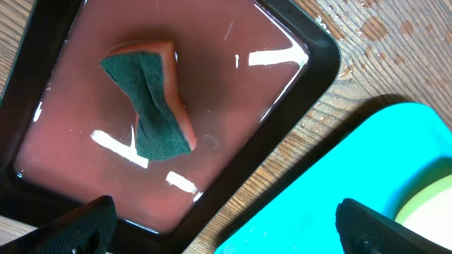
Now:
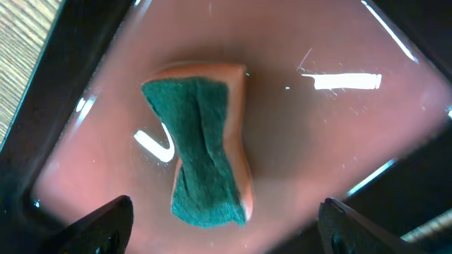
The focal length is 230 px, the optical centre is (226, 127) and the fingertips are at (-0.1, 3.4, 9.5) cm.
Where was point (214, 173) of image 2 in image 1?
[162, 119]
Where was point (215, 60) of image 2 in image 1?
[152, 39]
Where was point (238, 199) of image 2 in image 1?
[182, 135]
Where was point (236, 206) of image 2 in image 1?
[182, 141]
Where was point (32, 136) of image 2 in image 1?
[14, 111]
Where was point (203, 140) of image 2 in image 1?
[150, 95]
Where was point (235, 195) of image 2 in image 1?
[180, 133]
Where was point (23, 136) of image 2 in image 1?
[9, 111]
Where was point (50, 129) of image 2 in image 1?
[27, 106]
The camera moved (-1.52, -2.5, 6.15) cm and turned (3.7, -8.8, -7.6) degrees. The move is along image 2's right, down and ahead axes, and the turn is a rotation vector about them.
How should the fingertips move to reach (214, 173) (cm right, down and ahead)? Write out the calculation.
In image 1: (162, 119)
Lens distortion: small
With the camera's turn undone = (162, 119) rotated by (-3.7, 8.8, 7.6) degrees = (199, 128)
Disparity in y = 128 - 173 = -45 px
Pixels from centre = 128 - 127 = 1 px
Depth = (focal length × move down - pixels from centre × move ahead) / disparity = (230 × (-2.5) - 1 × 6.15) / (-45) = (-575 - 6.15) / (-45) = -581.15 / (-45) = 12.9 cm
Right of the camera = (x - centre x) × depth / focal length = (214 - 226) × 12.9 / 230 = -0.7 cm
Down from the camera = (y - centre y) × depth / focal length = (173 - 127) × 12.9 / 230 = 2.6 cm
Offset = (right, down, depth) - fingertips = (-0.7, 2.6, 12.9) - (-0.1, 3.4, 9.5) = (-0.6, -0.8, 3.4) cm
Between the fingers? no
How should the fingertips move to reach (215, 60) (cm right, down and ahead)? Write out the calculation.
In image 1: (152, 39)
Lens distortion: small, but the shift is too small to rely on once the turn is undone
Estimated depth ≈ 12.9 cm
Right of the camera = (x - centre x) × depth / focal length = (215 - 226) × 12.9 / 230 = -0.6 cm
Down from the camera = (y - centre y) × depth / focal length = (60 - 127) × 12.9 / 230 = -3.8 cm
Offset = (right, down, depth) - fingertips = (-0.6, -3.8, 12.9) - (-0.1, 3.4, 9.5) = (-0.5, -7.2, 3.4) cm
Between the fingers? no
